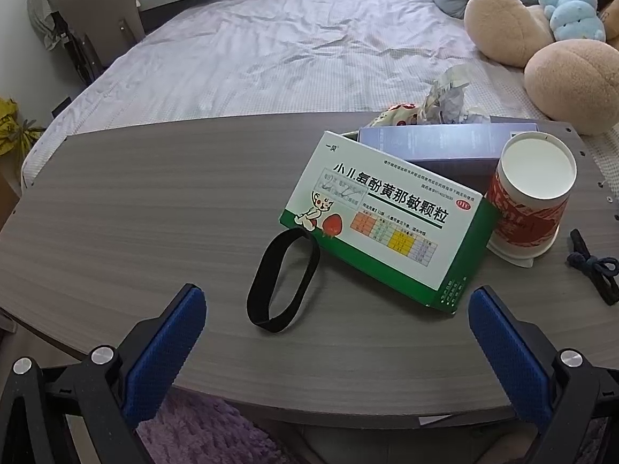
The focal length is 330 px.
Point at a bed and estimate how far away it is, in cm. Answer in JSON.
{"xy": [284, 52], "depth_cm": 75.9}
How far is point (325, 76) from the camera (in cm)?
65.0
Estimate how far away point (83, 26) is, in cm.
102.1
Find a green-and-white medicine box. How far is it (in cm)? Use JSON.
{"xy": [381, 220], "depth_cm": 21.4}
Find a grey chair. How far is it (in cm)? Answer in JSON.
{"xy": [92, 14], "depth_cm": 97.8}
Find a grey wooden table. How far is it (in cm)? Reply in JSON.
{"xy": [135, 207], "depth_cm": 29.8}
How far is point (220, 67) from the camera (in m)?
0.73
